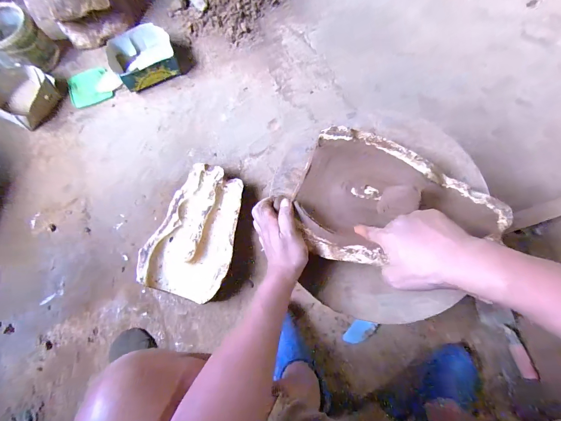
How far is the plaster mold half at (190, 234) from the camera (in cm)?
75.3
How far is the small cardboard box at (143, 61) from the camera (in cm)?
94.0
